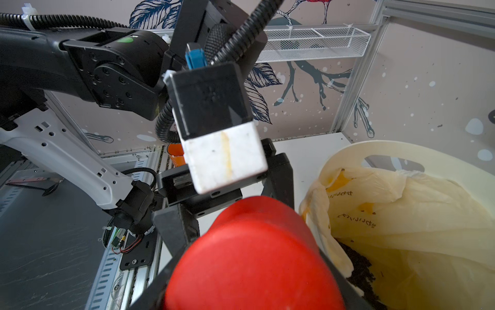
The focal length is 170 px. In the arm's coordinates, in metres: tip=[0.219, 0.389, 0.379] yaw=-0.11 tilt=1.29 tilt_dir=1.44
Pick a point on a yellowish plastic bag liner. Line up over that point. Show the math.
Yellowish plastic bag liner: at (428, 215)
Where the gripper would land: (249, 252)
Offset right in the picture ≈ 0.294 m
Offset up in the picture ≈ 0.107 m
Picture right, in the arm's axes = (cos(yaw), sin(yaw)) = (cos(-0.11), sin(-0.11)) = (0.994, -0.110)
Picture up, in the arm's axes = (-sin(yaw), cos(yaw)) = (0.110, 0.994)
Move = offset right · picture right + offset up · picture up = 0.294 · (0.994, -0.110) + 0.107 · (0.110, 0.994) = (0.304, 0.074) m
Goal = tip + move = (0.219, 0.389) + (0.304, 0.074) = (0.523, 0.463) m
Length of the move = √(0.304² + 0.074²) = 0.313 m
Lined up already (within 0.02 m)? 0.313 ≥ 0.02, so no
